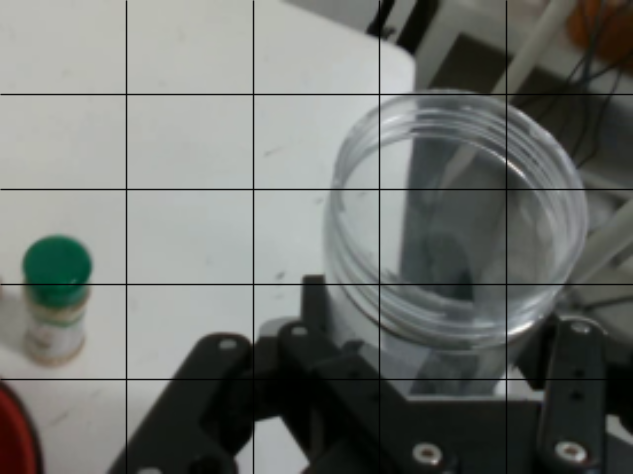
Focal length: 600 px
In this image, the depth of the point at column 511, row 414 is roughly 11.6 cm.
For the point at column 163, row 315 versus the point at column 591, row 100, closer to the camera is the point at column 163, row 315.
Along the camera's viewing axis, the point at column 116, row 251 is 47.1 cm out.
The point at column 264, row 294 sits 49.3 cm from the camera.
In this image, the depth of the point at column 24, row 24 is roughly 58.1 cm.
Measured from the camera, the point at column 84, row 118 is 53.8 cm away.
